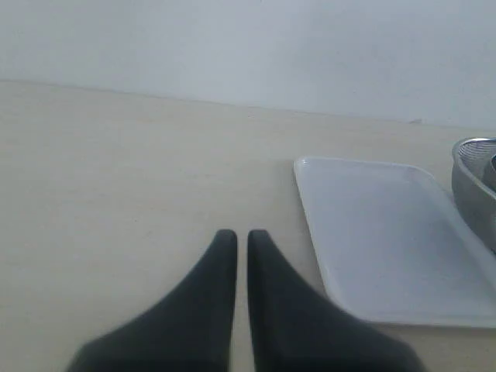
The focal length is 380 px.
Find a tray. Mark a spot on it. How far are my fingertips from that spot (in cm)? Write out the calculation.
Where the fingertips would meet: pixel (251, 270), depth ≈ 12.0 cm
Tray: pixel (387, 240), depth ≈ 40.8 cm
Ahead = object depth − fingertip depth = 40.8 − 12.0 = 28.8 cm
Right of the fingertips ≈ 14.9 cm
Down from the fingertips ≈ 4.4 cm
Total distance = √(ahead² + right² + down²) = √(28.8² + 14.9² + 4.4²) = 32.7 cm
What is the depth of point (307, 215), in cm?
42.4
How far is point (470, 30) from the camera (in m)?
0.590
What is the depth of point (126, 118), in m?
0.564
